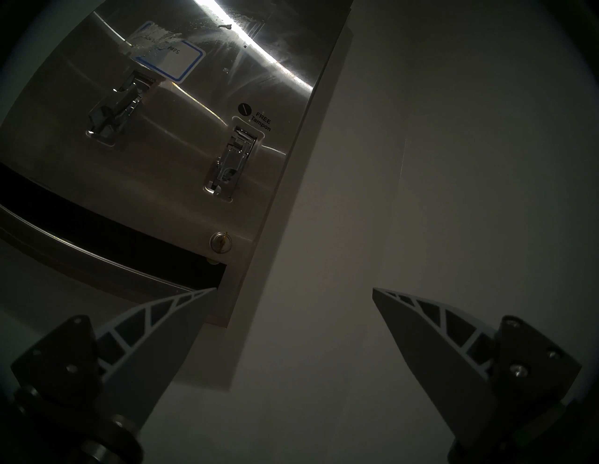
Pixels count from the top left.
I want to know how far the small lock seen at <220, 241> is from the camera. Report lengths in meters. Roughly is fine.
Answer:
roughly 0.23 meters
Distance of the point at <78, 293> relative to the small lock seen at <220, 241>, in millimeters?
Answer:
roughly 166 millimeters
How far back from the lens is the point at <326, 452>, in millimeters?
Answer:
roughly 333 millimeters
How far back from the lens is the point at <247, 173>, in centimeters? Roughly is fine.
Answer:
roughly 25 centimeters
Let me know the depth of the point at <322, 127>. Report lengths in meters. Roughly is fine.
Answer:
roughly 0.38 meters
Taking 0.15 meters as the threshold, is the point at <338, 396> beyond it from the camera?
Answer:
yes
